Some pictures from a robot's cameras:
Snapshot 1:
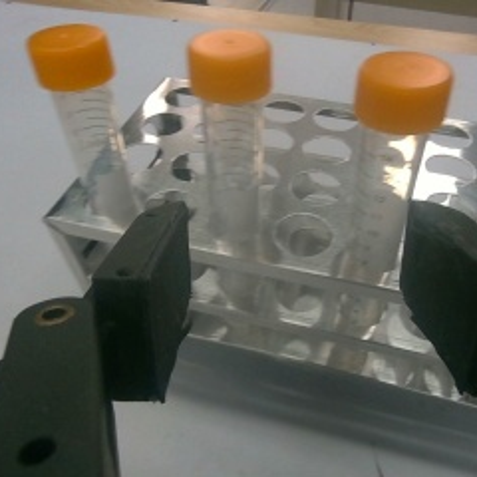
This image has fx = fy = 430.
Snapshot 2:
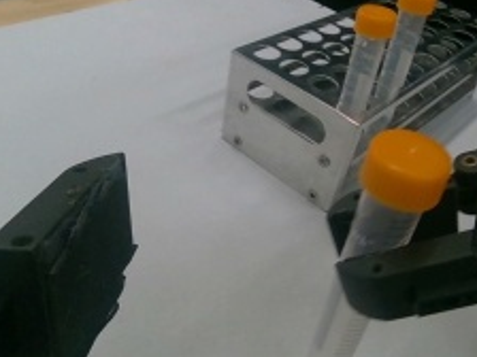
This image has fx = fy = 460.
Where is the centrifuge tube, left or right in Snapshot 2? Right
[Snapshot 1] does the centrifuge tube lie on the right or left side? Left
